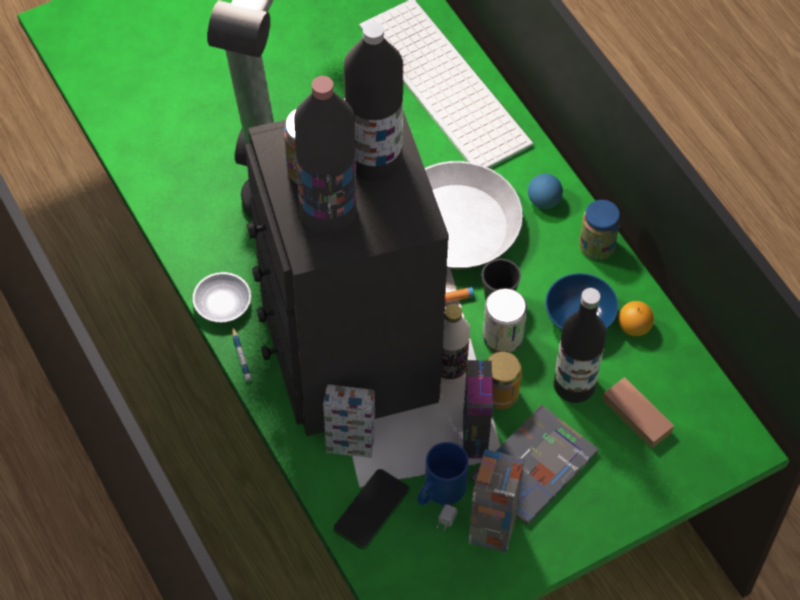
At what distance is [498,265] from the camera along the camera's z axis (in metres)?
3.29

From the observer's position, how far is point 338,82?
3604mm

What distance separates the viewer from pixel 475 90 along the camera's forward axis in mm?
3576

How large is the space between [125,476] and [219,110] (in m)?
0.76

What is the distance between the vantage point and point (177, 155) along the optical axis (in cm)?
350.6

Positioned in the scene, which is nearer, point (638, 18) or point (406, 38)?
point (406, 38)

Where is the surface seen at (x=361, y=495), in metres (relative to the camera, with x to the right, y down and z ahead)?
(-0.066, 0.337, 3.118)

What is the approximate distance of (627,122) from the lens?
324.0 cm

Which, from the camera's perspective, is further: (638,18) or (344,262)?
(638,18)

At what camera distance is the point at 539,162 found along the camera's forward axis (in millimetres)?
3504

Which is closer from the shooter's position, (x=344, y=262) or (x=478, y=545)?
(x=344, y=262)

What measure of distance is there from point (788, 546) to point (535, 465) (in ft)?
2.91

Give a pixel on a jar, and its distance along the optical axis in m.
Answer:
(505, 379), 3.134 m

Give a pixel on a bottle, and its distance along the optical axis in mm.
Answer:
(325, 159), 2611 mm

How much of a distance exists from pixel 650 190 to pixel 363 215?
2.308ft

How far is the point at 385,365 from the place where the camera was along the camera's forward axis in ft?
10.02

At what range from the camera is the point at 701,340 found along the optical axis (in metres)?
3.35

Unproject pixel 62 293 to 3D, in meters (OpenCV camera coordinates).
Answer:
(-0.573, -0.011, 3.072)

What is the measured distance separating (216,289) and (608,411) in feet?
2.47
